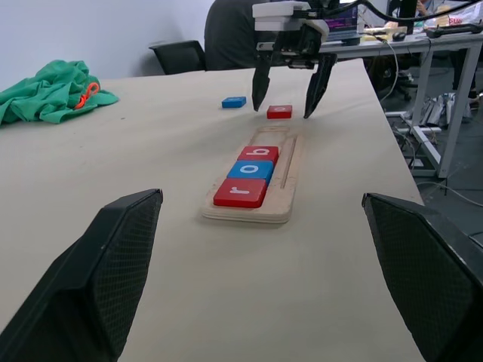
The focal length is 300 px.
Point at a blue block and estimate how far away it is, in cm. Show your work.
Pixel: (244, 169)
Edges: (233, 166), (272, 173)
Size in pixels = sqrt((272 - 233)^2 + (173 - 166)^2) = 40 px
True size: about 3.2 cm
Distance = focal length * true size / size in pixels = 300 * 3.2 / 40 = 24.0 cm
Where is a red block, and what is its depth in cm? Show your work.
Pixel: (237, 192)
Edges: (216, 193), (265, 193)
Size in pixels = 265 - 216 = 49 px
True size: about 3.3 cm
Distance = focal length * true size / size in pixels = 300 * 3.3 / 49 = 20.2 cm
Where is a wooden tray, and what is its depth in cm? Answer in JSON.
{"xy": [275, 210], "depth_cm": 18.6}
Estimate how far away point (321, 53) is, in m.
0.33
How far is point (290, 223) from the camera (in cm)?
18.9
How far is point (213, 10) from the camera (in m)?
1.01
